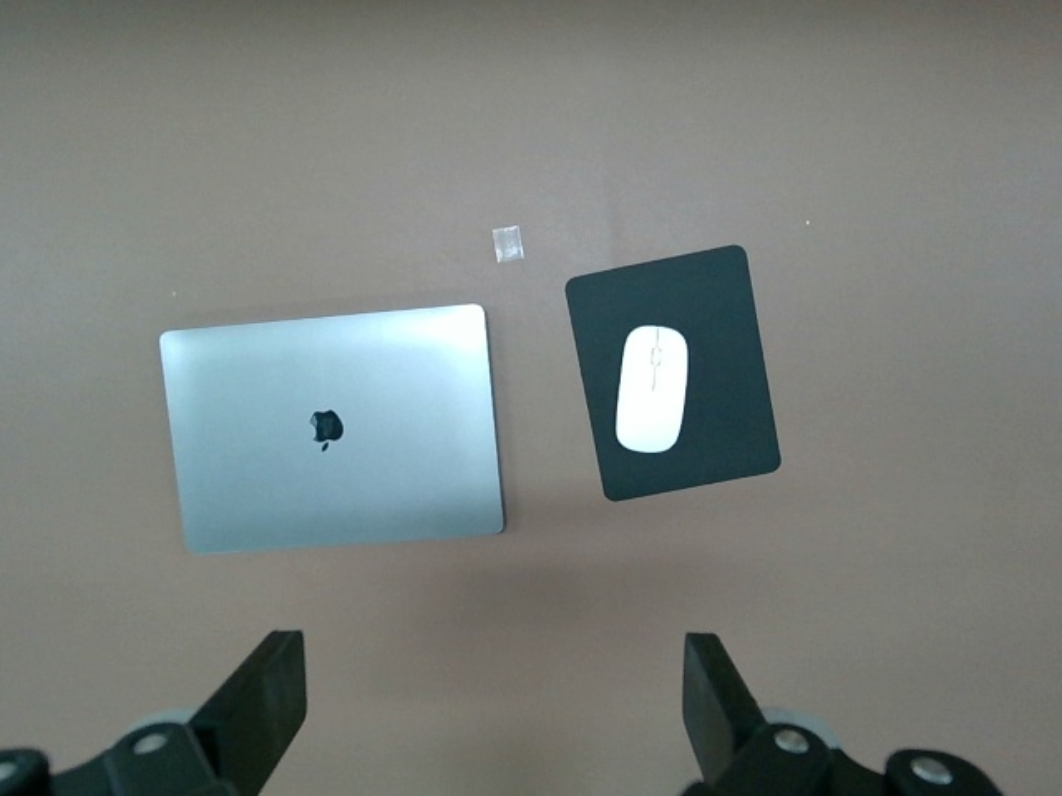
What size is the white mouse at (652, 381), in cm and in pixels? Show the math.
True size ≈ 11.3 cm
Edges: (645, 451), (659, 327)
Apparent size = √((659 - 645)² + (451 - 327)²) = 125 px
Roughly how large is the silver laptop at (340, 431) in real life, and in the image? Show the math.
True size ≈ 30.2 cm
Edges: (172, 446), (493, 418)
Apparent size = √((493 - 172)² + (446 - 418)²) = 322 px
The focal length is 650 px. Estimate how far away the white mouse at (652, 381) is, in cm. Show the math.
Distance = focal length · true size / apparent size = 650 · 11.3 / 125 = 58.8 cm
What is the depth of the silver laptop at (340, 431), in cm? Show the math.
Distance = focal length · true size / apparent size = 650 · 30.2 / 322 = 61.0 cm
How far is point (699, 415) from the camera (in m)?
0.58
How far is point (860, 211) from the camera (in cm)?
56.0
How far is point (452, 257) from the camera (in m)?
0.58
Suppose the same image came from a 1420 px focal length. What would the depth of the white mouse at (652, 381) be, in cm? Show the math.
Distance = focal length · true size / apparent size = 1420 · 11.3 / 125 = 128.4 cm
